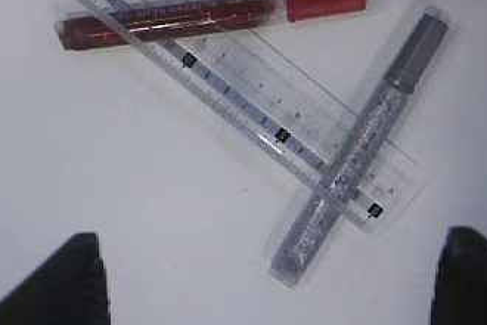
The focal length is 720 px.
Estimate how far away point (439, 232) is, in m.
0.317
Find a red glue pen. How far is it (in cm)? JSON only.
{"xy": [250, 9], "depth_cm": 29.9}
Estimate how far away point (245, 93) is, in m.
0.303
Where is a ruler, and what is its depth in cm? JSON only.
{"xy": [269, 101], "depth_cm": 30.4}
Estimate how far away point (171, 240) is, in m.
0.323
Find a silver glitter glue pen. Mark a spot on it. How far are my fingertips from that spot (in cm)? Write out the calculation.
Where the fingertips would meet: at (267, 251), depth: about 12.1 cm
Silver glitter glue pen: at (309, 231), depth: about 30.8 cm
Forward = object depth - fingertip depth = 30.8 - 12.1 = 18.7 cm
Right of the fingertips: about 1.6 cm
Down from the fingertips: about 3.1 cm
Distance = sqrt(forward^2 + right^2 + down^2) = sqrt(18.7^2 + 1.6^2 + 3.1^2) = 19.0 cm
